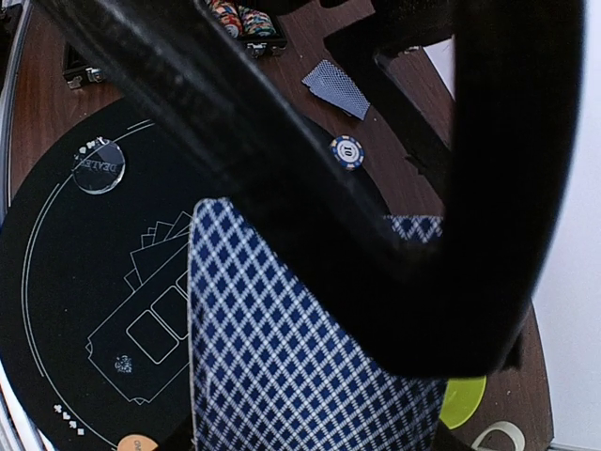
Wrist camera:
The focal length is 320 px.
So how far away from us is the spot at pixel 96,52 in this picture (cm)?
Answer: 3.0cm
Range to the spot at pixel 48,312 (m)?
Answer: 0.237m
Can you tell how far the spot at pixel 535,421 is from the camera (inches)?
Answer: 16.0in
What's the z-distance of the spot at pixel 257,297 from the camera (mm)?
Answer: 61mm
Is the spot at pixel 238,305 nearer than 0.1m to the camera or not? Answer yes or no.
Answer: Yes
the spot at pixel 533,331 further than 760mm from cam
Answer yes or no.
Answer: No
